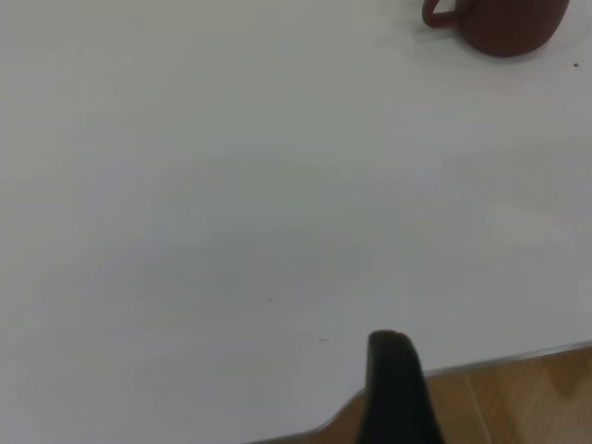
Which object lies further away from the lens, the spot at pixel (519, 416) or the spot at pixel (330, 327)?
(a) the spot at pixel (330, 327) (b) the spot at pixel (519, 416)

(b)

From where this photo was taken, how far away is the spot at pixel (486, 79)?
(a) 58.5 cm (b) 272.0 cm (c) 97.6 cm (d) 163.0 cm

(a)

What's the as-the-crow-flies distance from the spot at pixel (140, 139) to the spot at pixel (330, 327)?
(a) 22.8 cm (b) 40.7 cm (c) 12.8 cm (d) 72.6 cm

(a)

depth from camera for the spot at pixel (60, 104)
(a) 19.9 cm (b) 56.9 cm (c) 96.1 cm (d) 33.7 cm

(b)

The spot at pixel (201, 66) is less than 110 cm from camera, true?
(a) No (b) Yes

(b)

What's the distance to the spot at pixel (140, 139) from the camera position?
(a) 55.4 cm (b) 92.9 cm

(a)

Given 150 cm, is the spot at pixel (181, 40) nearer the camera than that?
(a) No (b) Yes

(b)

